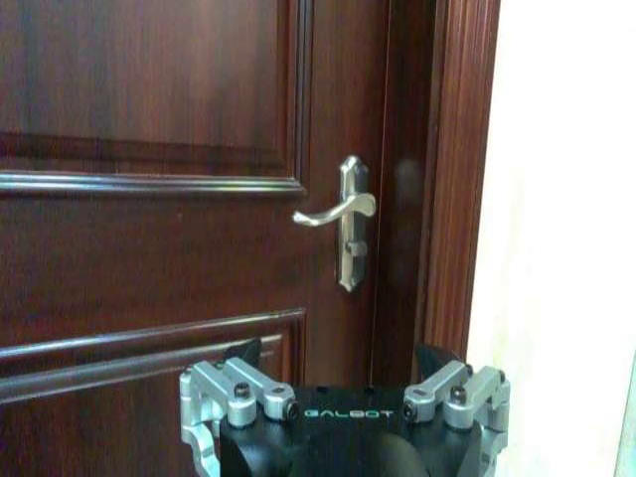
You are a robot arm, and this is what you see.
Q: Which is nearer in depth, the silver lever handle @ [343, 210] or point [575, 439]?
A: the silver lever handle @ [343, 210]
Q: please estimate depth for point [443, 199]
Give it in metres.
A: 0.419 m
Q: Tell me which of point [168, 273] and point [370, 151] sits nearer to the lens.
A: point [168, 273]
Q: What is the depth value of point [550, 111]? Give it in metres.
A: 0.497 m
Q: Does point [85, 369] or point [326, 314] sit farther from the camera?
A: point [326, 314]
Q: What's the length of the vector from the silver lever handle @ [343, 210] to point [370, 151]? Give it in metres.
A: 0.104 m
